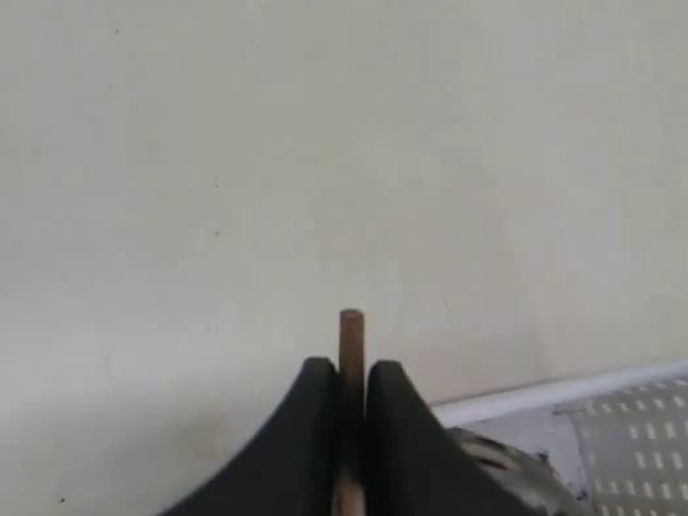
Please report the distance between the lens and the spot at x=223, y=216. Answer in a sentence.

The image puts the spot at x=223, y=216 at a depth of 9.1 inches.

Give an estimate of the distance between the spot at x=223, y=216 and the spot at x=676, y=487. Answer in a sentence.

Between the spot at x=223, y=216 and the spot at x=676, y=487, the distance is 6.8 inches.

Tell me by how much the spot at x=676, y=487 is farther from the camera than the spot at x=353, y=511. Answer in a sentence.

How much farther the spot at x=676, y=487 is than the spot at x=353, y=511 from the camera: 4.2 inches.

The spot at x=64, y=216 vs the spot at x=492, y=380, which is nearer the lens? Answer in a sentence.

From the camera's viewpoint, the closer of the spot at x=64, y=216 and the spot at x=492, y=380 is the spot at x=64, y=216.

